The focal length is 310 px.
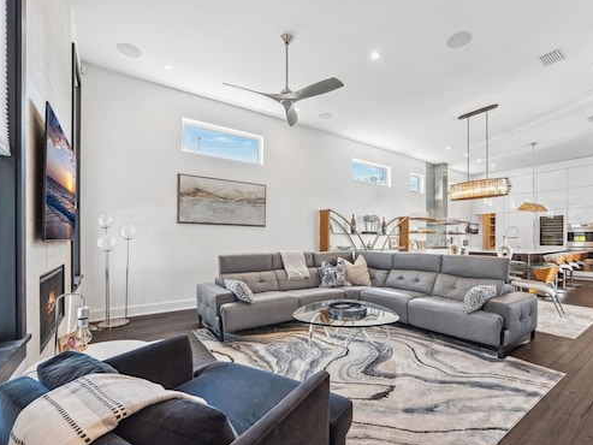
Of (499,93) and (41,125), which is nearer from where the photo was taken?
(41,125)

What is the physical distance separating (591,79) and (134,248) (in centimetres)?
692

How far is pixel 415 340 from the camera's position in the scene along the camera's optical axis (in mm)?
3370

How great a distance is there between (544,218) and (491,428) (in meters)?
9.34

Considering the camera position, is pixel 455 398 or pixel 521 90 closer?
pixel 455 398

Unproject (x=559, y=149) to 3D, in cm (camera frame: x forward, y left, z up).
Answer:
(762, -660, 181)

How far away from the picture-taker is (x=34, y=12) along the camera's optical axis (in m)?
1.97

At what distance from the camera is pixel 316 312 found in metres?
3.10

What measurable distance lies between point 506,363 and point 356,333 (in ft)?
4.80

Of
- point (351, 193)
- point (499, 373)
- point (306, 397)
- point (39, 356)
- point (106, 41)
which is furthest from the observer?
point (351, 193)

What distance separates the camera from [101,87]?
14.8 ft

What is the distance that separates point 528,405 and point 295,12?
3.94m

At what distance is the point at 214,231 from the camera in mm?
5362

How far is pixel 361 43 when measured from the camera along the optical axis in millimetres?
3700

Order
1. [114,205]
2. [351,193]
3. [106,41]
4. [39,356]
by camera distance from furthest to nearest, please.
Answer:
[351,193] > [114,205] > [106,41] > [39,356]

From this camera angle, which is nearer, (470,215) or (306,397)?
(306,397)

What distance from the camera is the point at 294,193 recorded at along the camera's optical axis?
6.38 m

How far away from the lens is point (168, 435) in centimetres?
72

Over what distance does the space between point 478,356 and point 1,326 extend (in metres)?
3.54

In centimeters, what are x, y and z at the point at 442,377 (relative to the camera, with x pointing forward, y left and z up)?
(252, -122, -129)

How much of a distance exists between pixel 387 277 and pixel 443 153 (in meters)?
5.10

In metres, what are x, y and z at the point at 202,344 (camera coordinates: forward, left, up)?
(3.43, 1.01, -1.34)

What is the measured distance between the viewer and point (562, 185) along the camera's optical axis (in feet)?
28.2
